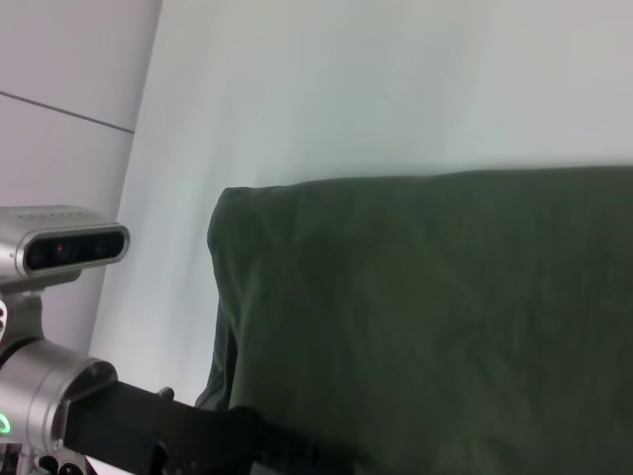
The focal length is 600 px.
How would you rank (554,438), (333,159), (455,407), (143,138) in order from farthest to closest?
(143,138) → (333,159) → (455,407) → (554,438)

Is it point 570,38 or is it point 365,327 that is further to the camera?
point 365,327

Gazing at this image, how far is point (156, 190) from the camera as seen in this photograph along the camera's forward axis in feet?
2.313

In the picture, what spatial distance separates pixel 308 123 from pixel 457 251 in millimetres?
181

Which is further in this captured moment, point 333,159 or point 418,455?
point 333,159

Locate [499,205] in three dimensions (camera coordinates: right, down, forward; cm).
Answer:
(8.4, -1.6, 28.6)

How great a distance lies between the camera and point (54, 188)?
78.8 centimetres

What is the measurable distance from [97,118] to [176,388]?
0.426 metres

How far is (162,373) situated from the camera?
587mm

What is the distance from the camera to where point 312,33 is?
45.7 cm

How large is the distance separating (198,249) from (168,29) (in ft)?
1.164

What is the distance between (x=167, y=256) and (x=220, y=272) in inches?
7.99

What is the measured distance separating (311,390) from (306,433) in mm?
25

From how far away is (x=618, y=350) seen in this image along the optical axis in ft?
0.759

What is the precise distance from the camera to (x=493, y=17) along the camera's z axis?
308 mm

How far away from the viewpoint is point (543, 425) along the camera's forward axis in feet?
0.816

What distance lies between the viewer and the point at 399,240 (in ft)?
1.103

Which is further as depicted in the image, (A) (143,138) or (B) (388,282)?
(A) (143,138)

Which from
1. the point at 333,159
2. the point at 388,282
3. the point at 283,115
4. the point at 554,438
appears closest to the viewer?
the point at 554,438

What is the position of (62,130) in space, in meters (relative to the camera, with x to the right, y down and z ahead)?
(-0.337, -0.141, 0.785)

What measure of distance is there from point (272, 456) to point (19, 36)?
64.4 centimetres

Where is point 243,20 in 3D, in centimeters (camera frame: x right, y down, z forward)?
(-7.5, -20.8, 57.2)

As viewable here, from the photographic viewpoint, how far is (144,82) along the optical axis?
832mm
